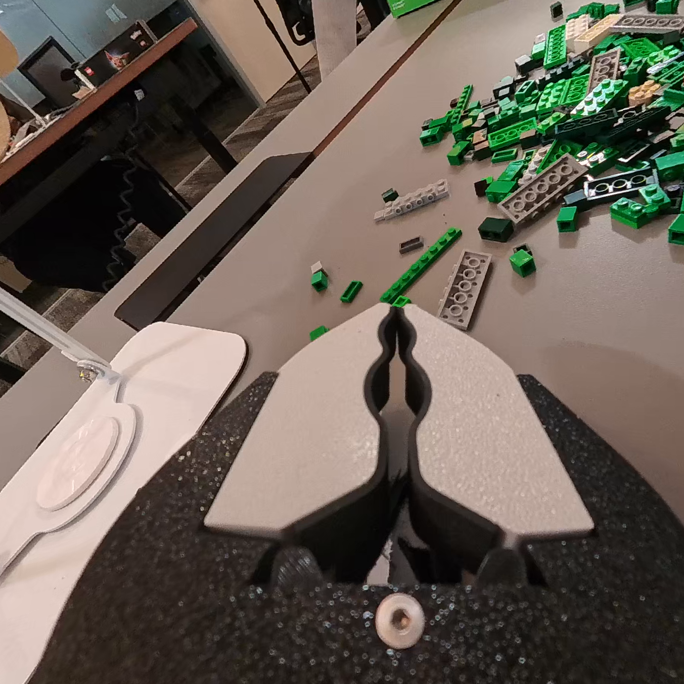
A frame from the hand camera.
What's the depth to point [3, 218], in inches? 52.0 in.
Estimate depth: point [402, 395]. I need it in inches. 7.5 in.
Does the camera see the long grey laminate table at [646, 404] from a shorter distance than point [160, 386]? Yes.
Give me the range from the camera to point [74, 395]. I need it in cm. 38.5 cm.
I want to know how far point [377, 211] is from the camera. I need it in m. 0.296 m.
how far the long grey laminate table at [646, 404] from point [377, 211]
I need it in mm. 219 mm.
